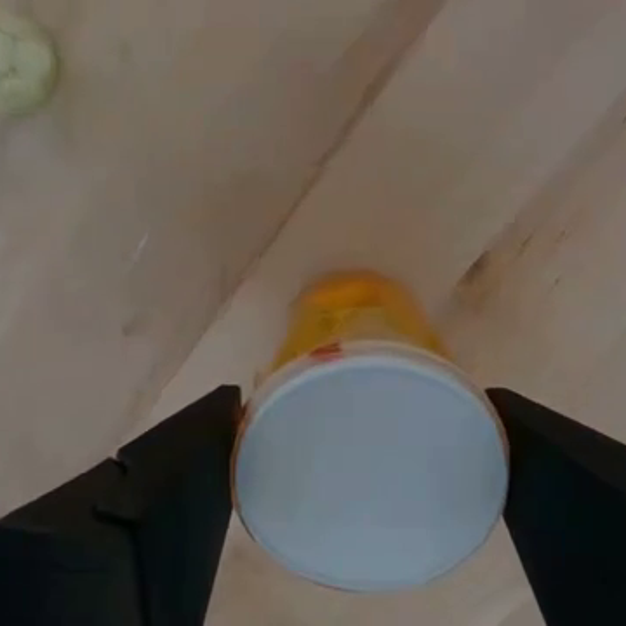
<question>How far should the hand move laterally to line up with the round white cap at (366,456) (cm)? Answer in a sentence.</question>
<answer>For the fingers to line up with the round white cap at (366,456), the hand should shift 0.2cm left.</answer>
